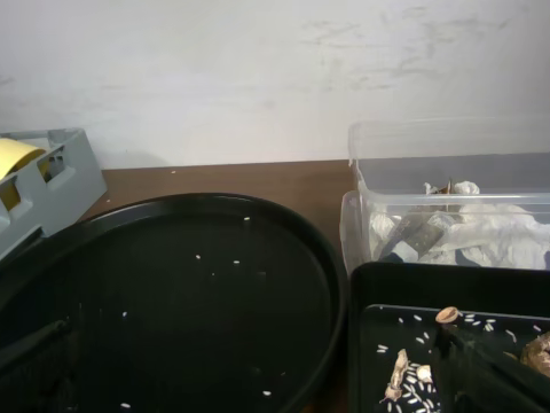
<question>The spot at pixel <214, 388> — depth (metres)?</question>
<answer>0.270 metres.</answer>
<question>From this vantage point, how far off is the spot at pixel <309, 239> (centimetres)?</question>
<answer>40.5 centimetres.</answer>
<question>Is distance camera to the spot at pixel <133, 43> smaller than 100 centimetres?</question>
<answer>Yes.</answer>
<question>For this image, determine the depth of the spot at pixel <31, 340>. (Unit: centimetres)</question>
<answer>7.6 centimetres.</answer>
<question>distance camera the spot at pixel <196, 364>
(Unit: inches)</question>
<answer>11.4 inches.</answer>
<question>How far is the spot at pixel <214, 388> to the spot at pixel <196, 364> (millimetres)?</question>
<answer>27 millimetres.</answer>
